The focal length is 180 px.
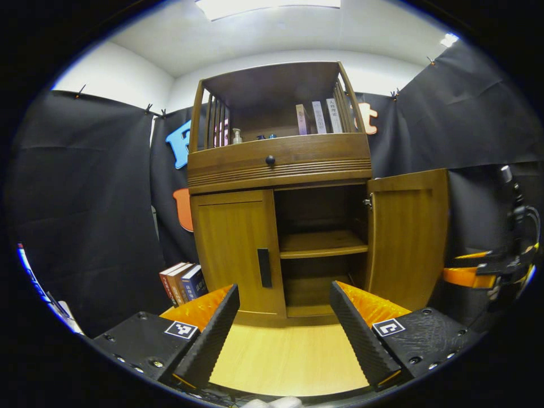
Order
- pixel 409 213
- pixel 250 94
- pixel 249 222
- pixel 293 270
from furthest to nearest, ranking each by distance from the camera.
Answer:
pixel 293 270 → pixel 250 94 → pixel 249 222 → pixel 409 213

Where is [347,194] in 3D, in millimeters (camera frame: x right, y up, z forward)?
(327, 50, 743)

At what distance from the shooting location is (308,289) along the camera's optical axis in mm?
701

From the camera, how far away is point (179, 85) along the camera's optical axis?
1.100m

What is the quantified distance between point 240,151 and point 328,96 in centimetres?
57.9

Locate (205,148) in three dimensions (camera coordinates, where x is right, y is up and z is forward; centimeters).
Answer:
(-25.2, 23.4, 62.0)

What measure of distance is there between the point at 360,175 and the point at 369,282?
356 millimetres

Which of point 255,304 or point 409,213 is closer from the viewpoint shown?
point 409,213

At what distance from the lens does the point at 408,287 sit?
9.94 inches

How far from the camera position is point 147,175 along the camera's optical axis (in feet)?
3.101

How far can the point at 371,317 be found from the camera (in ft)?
0.252

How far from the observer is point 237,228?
0.507 metres

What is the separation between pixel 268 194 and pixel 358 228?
13.66 inches

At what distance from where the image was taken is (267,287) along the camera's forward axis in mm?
472

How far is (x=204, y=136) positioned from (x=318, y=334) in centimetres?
92.1

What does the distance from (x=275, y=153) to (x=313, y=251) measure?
330mm

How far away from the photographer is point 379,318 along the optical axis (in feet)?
0.239

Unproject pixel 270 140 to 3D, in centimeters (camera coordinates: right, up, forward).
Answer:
(-0.8, 19.9, 47.2)

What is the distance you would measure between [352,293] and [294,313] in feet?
1.866

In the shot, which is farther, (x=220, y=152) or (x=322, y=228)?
(x=322, y=228)

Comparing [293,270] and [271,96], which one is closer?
[271,96]

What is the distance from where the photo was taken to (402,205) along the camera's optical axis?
0.968 ft

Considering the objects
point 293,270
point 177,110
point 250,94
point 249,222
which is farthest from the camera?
point 177,110
